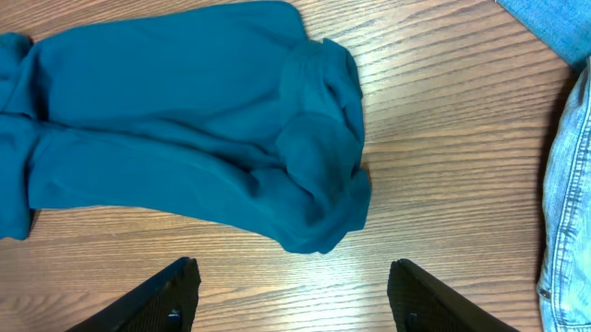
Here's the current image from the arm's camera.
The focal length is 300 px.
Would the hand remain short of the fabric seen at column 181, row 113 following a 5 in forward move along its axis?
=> yes
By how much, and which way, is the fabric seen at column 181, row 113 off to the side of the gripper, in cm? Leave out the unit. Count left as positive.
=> 13.3
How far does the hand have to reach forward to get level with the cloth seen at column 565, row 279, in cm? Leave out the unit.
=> 13.6
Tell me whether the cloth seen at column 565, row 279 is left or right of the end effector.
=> right
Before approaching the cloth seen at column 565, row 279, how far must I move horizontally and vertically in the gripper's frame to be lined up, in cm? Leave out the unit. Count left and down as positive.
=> [-25.2, 14.1]
